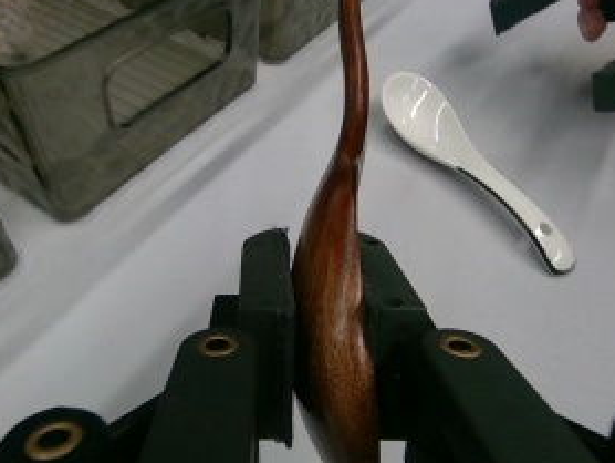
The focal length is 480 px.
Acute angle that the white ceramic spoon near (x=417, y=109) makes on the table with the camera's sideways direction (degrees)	62
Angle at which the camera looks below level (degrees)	49
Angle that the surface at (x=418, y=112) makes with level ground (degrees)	16
